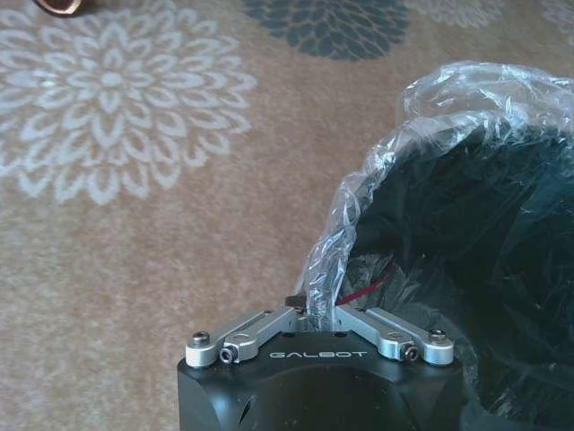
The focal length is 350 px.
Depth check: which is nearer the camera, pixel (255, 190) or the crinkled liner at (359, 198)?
crinkled liner at (359, 198)
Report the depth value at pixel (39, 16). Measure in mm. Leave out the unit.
578
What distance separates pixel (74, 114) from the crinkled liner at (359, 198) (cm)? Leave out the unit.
50.4
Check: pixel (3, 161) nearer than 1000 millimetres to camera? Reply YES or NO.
YES
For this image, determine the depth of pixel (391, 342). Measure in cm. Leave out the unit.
12.8
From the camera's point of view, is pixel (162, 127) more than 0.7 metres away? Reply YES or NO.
NO
